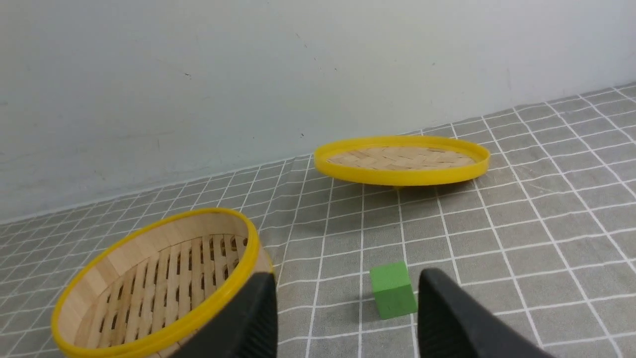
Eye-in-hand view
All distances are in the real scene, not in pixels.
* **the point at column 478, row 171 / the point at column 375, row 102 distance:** 262 mm
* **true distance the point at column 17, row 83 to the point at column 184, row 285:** 551 mm
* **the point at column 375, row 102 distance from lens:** 725 mm
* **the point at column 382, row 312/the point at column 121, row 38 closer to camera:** The point at column 382, row 312
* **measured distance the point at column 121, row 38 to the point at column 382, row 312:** 600 mm
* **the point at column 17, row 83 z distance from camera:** 782 mm
